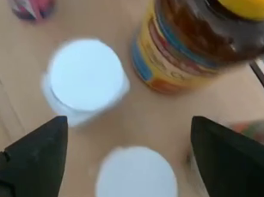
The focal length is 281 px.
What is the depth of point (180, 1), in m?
0.137
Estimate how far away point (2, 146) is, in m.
0.258
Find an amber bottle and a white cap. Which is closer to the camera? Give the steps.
Amber bottle: at (220, 18), depth ≈ 12.8 cm
White cap: at (136, 181), depth ≈ 15.7 cm
Comparison: 12.8 < 15.7
Answer: amber bottle
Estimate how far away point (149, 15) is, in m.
0.170
